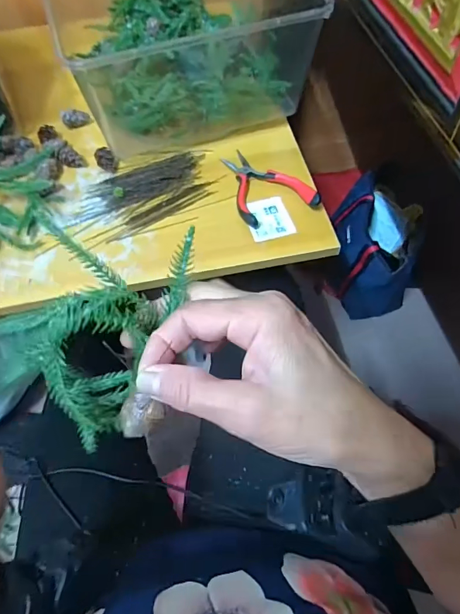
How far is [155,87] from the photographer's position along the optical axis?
1.781 ft

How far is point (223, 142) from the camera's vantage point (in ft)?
1.807

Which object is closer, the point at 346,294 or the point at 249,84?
the point at 249,84

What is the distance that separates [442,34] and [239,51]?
11.79 inches

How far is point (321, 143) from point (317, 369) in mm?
1068

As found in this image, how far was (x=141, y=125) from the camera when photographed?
0.553 metres

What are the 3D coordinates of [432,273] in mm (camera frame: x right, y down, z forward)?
(503, -82, 1013)

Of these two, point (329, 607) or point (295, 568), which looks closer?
point (329, 607)

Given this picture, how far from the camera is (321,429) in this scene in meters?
0.177

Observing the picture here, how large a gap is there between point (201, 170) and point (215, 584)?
44.0 cm

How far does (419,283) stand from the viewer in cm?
105.2

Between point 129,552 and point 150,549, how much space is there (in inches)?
0.87

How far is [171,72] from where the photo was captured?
559 mm

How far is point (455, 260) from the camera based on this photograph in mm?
955

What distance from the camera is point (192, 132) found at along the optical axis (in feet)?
1.838

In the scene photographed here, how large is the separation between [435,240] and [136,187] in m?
0.794

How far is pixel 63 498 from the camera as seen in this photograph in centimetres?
41.1

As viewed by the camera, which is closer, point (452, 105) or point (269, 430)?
point (269, 430)

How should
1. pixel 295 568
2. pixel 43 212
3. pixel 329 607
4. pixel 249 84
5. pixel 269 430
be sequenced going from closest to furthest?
pixel 269 430 < pixel 329 607 < pixel 295 568 < pixel 43 212 < pixel 249 84

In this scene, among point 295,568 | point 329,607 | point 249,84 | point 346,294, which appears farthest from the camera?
point 346,294

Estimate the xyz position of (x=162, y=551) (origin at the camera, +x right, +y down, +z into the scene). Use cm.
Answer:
(-6.0, 21.6, 36.1)

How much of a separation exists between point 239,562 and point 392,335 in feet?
2.586

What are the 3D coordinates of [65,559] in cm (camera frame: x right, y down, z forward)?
(-9.4, 14.4, 23.3)
